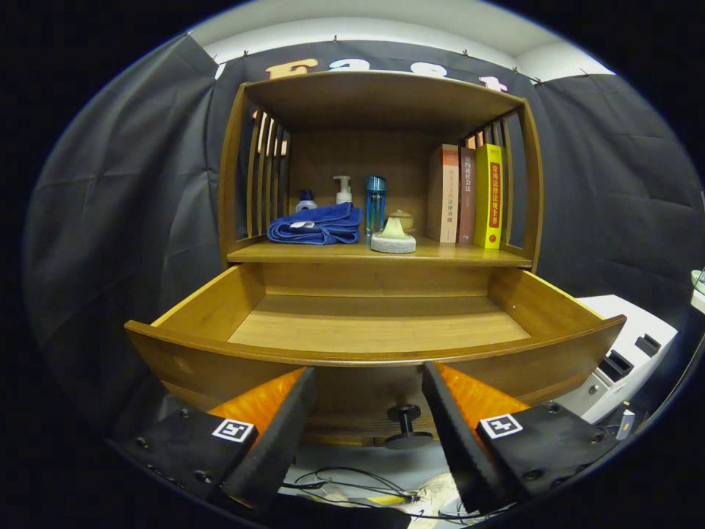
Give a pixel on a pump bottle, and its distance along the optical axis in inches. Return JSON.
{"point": [344, 189], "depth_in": 25.7}

